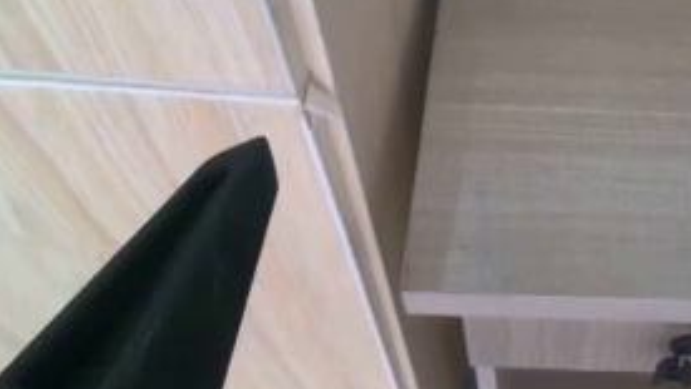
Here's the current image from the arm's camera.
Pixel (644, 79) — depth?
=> Pixel (644, 79) sits about 49.8 centimetres away.
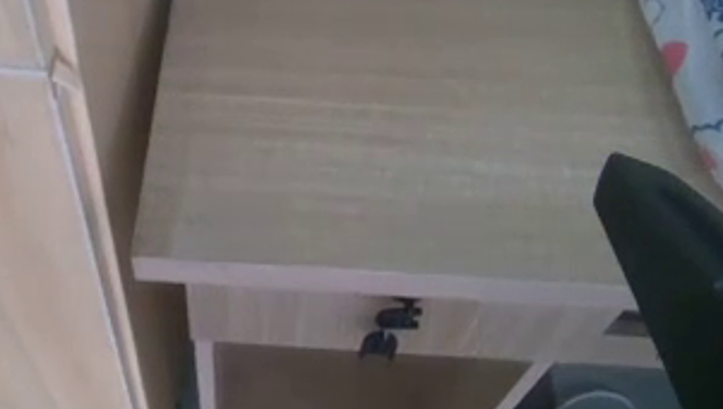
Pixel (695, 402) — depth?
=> Pixel (695, 402) sits about 11.4 centimetres away.
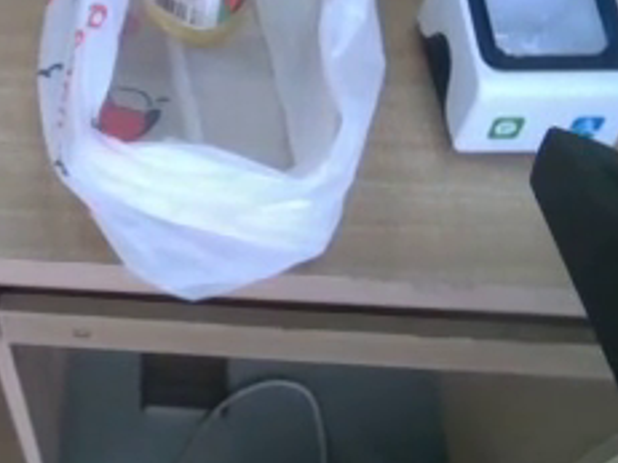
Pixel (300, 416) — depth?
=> Pixel (300, 416) sits about 114.6 centimetres away.
